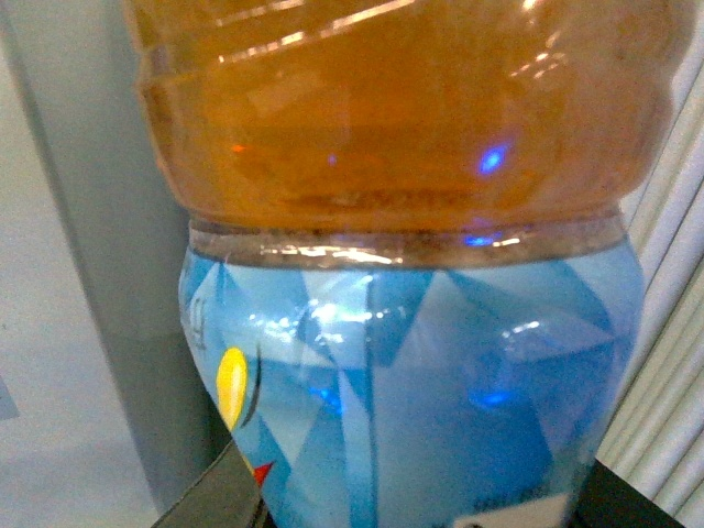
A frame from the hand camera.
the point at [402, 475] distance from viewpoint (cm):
6
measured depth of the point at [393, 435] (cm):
7
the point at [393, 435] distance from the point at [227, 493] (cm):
3
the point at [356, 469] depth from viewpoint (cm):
6
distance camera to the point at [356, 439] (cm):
7
